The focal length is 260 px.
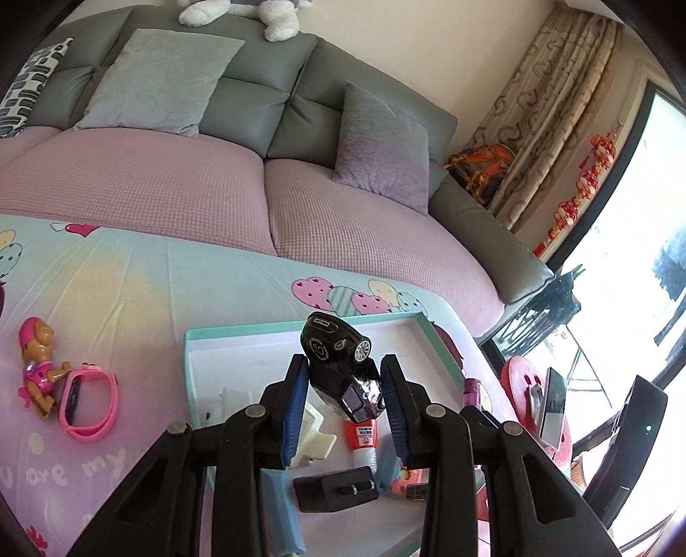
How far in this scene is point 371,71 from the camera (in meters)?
0.74

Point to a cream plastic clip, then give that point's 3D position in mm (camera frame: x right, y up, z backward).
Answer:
[315, 433], at (-19, -103, -177)

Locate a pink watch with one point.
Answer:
(88, 407)

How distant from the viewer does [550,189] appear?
0.88 metres

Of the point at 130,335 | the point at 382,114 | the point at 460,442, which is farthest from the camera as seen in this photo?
the point at 382,114

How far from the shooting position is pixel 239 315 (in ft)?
0.82

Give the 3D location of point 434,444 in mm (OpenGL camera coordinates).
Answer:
(28, -45, -67)

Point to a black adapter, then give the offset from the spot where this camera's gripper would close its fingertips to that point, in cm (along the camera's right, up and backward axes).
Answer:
(337, 489), offset (-0.3, -8.2, 0.3)

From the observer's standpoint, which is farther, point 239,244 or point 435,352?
point 239,244

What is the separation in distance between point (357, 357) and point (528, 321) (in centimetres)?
184.7

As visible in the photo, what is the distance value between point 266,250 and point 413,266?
31.5 centimetres

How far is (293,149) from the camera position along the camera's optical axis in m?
0.76

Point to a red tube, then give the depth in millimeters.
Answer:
(362, 441), 191 millimeters

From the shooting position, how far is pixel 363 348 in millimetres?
113

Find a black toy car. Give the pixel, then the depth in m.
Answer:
(341, 373), 0.112 m

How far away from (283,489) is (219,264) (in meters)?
0.25

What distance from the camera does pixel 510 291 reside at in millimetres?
785

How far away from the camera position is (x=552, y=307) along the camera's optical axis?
1.25 meters

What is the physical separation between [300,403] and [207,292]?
7.94 inches

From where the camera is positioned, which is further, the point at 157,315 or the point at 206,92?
the point at 206,92

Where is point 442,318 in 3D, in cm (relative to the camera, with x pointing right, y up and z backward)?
(17.3, -3.9, -42.7)

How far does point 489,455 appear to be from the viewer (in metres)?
0.06
